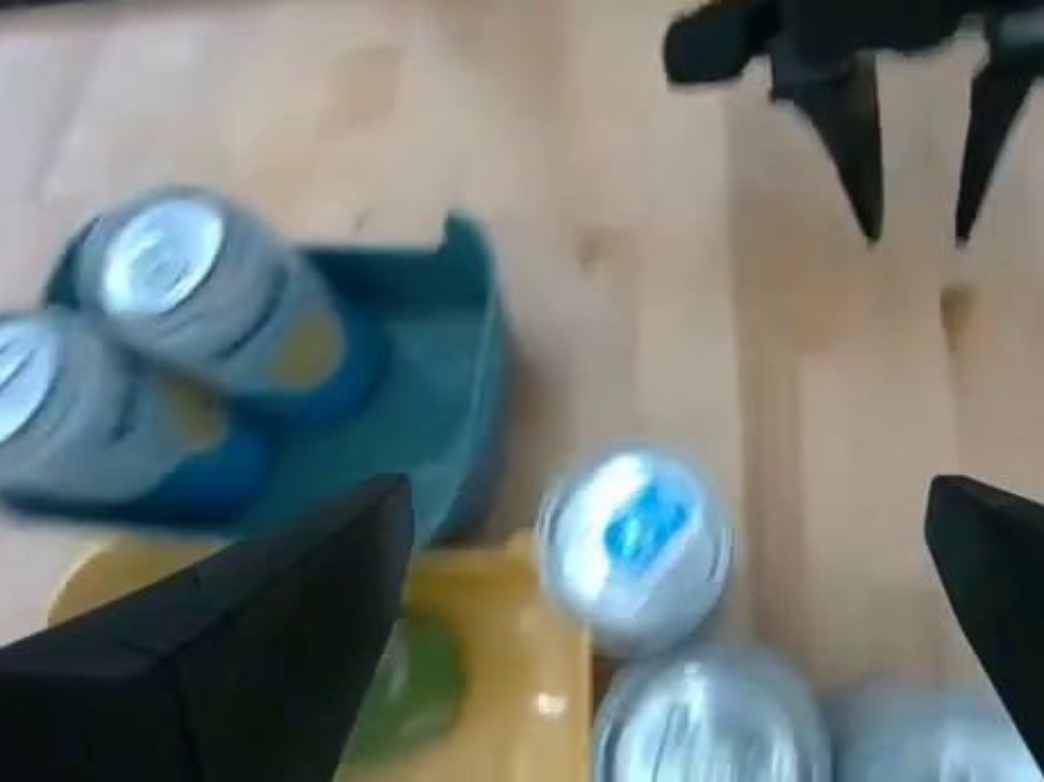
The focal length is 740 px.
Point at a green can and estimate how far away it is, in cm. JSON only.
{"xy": [417, 689], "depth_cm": 27.8}
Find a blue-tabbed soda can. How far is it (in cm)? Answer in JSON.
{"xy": [194, 283], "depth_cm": 27.1}
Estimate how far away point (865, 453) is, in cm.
33.4
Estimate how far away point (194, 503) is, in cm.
32.2
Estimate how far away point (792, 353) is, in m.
0.356
